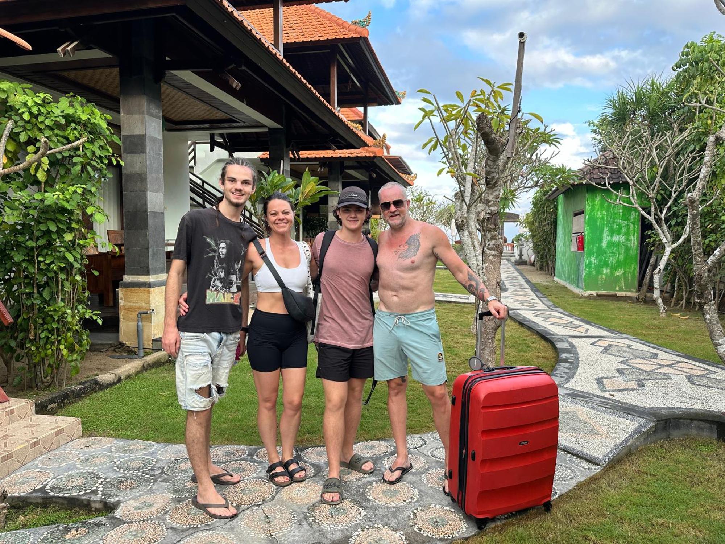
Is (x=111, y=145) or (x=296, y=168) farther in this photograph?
(x=296, y=168)

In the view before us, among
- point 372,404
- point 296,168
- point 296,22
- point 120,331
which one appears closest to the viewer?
point 372,404

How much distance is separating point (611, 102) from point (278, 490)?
17.1 meters

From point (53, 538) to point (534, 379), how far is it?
8.26ft

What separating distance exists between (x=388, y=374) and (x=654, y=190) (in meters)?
11.0

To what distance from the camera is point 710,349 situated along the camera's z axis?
6.98 m

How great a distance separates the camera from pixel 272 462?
3.01 metres

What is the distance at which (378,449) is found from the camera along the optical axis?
3.44 meters

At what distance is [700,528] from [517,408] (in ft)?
3.85

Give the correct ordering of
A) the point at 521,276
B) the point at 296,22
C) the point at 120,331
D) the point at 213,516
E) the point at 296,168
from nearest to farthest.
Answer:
the point at 213,516, the point at 120,331, the point at 296,22, the point at 296,168, the point at 521,276

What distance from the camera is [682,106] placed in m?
12.7

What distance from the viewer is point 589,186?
1410 cm

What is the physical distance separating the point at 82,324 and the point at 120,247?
2.77 m

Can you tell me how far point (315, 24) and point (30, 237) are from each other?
361 inches

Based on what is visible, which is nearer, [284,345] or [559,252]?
[284,345]

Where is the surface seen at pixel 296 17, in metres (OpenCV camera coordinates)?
(-1.64, -6.30, 12.20)

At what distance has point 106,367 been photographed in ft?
17.3

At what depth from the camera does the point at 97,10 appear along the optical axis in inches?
194

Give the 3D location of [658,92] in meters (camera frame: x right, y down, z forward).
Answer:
(8.34, -5.05, 13.89)

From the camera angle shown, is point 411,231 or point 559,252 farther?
point 559,252

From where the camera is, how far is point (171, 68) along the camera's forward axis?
6.20 meters

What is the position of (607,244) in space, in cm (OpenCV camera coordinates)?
(692, -76, 1390)

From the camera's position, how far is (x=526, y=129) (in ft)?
18.4
